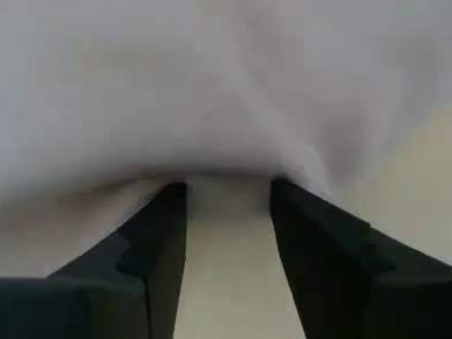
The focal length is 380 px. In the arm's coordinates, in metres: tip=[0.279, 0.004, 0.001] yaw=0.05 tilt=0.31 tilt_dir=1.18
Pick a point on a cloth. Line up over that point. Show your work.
Cloth: at (73, 63)
Spot straight below the gripper: (225, 194)
Gap right in the image ≈ -0.044 m
Gap up in the image ≈ 0.039 m
Image right, in the arm's axes = (cos(yaw), sin(yaw)) = (cos(0.05), sin(0.05)) = (0.999, 0.050)
Image up, in the arm's axes = (-sin(yaw), cos(yaw)) = (-0.050, 0.999)
Move = gap right · image right + gap up · image up = -0.044 · (0.999, 0.050) + 0.039 · (-0.050, 0.999) = (-0.046, 0.037) m
Goal = tip + move = (0.279, 0.004) + (-0.046, 0.037) = (0.233, 0.041) m
Distance to move = √((-0.046)² + 0.037²) = 0.059 m
Lined up to begin with (within 0.02 m)? 0.059 ≥ 0.02, so no
